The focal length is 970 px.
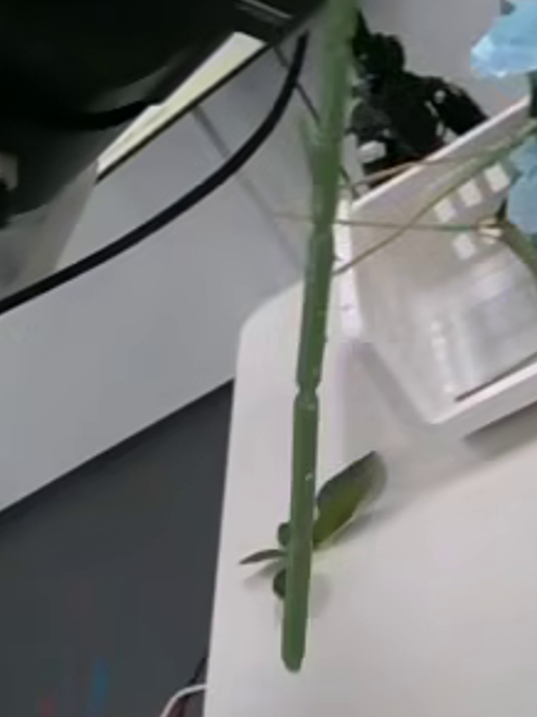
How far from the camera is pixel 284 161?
2406 millimetres

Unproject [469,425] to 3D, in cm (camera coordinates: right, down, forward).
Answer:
(13.9, 4.8, 67.9)

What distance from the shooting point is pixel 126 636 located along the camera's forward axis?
2.09 meters

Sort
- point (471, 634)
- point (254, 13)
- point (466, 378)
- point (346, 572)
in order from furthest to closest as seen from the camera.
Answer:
point (466, 378) → point (346, 572) → point (471, 634) → point (254, 13)

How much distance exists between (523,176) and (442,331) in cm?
15.1

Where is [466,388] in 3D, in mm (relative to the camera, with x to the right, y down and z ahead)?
(150, 24, 750)

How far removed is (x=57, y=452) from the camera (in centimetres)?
281.3

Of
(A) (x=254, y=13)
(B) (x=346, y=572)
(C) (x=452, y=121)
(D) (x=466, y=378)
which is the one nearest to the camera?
(A) (x=254, y=13)

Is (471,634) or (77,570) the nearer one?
(471,634)

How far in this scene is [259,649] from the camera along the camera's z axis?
0.66m

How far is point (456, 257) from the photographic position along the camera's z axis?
894 millimetres

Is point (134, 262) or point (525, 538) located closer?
point (525, 538)

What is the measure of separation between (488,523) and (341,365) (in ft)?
1.04

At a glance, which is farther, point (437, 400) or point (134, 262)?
point (134, 262)

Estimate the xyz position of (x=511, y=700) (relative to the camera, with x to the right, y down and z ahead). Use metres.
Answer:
(0.130, 0.183, 0.503)

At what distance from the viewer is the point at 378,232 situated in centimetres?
85.6

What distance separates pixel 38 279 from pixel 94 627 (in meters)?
1.90

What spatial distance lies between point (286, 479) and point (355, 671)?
24.7cm

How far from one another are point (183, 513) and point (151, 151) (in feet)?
2.87

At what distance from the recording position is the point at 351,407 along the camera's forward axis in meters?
0.84

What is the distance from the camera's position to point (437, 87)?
3.948ft

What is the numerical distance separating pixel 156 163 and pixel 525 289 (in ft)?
5.65

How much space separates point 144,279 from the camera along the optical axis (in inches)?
101.15
